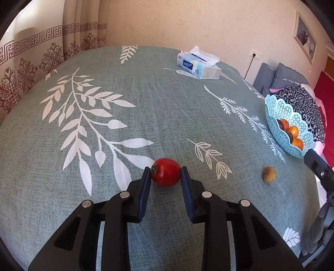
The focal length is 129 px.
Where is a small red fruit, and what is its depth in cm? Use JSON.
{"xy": [166, 175], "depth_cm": 10.8}
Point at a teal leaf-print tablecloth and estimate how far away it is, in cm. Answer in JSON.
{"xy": [146, 100], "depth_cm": 22.5}
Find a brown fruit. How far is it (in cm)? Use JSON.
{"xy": [269, 174], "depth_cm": 14.0}
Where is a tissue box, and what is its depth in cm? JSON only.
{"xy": [198, 66], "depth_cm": 31.2}
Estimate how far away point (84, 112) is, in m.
0.18
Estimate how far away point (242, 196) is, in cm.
13.2
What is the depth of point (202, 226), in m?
0.10
